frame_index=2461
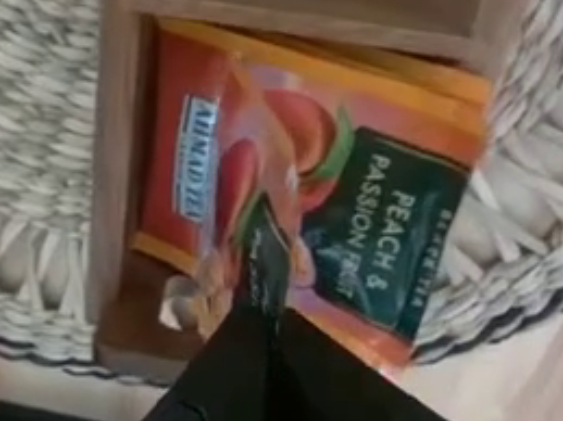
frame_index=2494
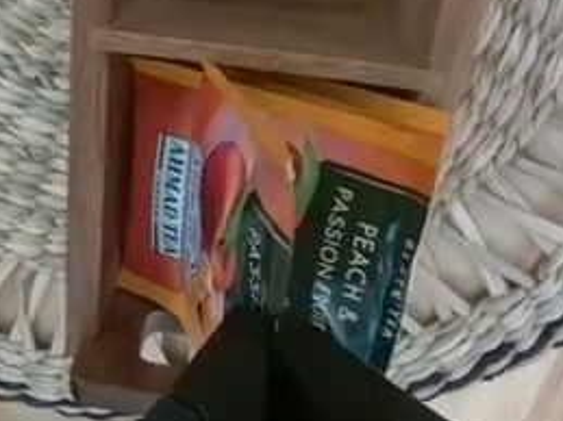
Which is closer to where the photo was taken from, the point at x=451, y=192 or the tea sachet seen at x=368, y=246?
tea sachet seen at x=368, y=246

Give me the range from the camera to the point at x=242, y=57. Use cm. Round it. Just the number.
14

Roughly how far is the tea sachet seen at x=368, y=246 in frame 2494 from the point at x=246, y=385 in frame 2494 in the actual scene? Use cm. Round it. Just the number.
7

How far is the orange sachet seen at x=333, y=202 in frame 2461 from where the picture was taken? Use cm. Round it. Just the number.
15

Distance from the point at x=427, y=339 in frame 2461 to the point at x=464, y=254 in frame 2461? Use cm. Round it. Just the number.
4

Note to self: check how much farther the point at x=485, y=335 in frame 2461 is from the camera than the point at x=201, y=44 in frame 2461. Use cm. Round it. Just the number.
10

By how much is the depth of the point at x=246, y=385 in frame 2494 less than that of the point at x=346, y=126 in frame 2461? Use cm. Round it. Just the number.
7

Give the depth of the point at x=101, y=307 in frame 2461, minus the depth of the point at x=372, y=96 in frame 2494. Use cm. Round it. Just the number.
2

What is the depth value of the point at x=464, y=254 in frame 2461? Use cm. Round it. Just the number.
23

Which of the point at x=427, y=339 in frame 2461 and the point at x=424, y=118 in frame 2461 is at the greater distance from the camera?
point at x=427, y=339 in frame 2461

